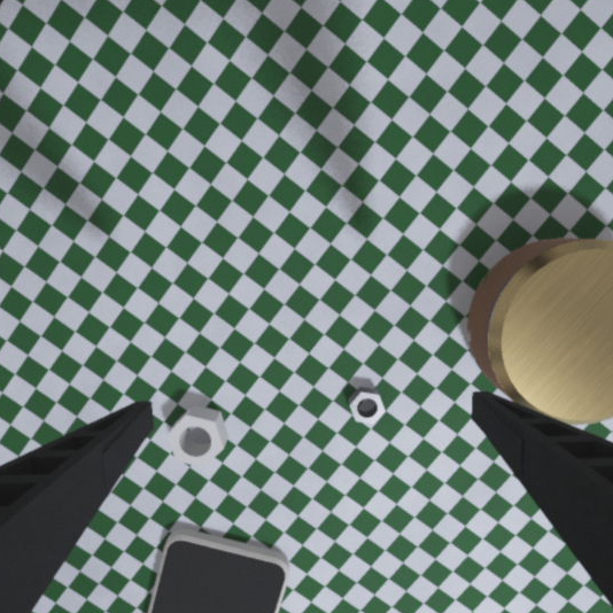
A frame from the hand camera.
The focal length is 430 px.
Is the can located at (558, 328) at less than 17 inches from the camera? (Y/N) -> Y
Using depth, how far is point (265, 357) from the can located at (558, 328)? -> 5.4 inches
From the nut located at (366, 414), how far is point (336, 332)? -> 1.8 inches
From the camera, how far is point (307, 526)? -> 9.6 inches
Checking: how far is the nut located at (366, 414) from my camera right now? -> 8.9 inches
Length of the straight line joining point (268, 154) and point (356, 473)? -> 6.9 inches
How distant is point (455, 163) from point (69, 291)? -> 8.1 inches
